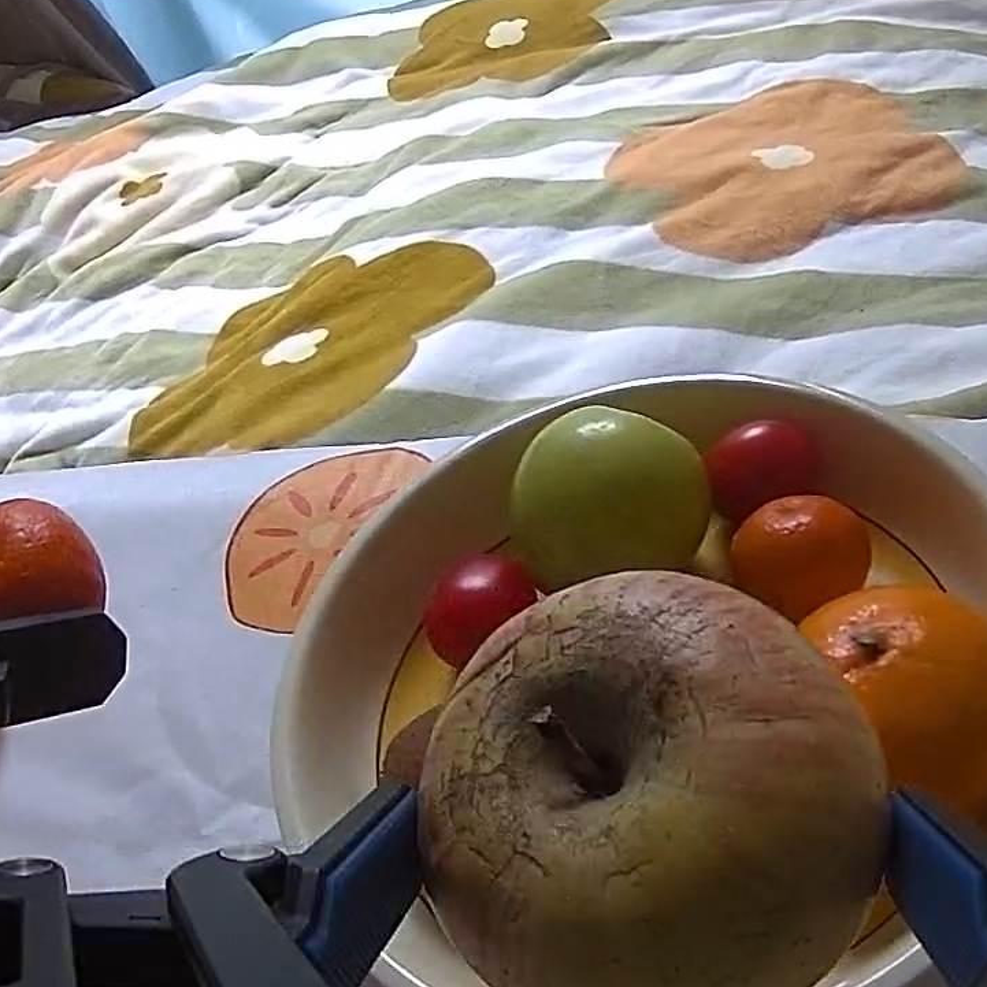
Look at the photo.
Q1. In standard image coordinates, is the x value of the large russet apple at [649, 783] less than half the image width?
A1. no

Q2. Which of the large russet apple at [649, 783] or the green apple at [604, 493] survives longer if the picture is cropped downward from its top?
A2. the large russet apple

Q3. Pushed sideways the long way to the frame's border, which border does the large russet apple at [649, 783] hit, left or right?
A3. left

